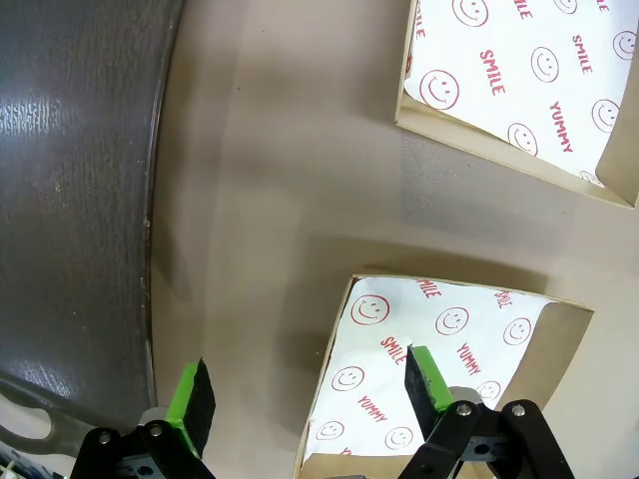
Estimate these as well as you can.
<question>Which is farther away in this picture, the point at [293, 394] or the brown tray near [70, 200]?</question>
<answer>point at [293, 394]</answer>
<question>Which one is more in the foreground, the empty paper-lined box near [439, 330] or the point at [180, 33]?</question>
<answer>point at [180, 33]</answer>
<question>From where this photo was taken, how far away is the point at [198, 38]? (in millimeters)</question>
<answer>132</answer>
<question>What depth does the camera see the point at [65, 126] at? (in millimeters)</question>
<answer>136</answer>
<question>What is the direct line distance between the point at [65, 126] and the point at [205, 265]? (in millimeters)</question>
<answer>97</answer>
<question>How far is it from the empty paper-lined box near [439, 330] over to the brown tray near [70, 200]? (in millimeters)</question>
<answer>195</answer>
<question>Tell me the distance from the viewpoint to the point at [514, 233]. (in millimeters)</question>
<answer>164</answer>
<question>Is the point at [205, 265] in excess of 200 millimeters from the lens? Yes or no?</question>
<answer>No</answer>
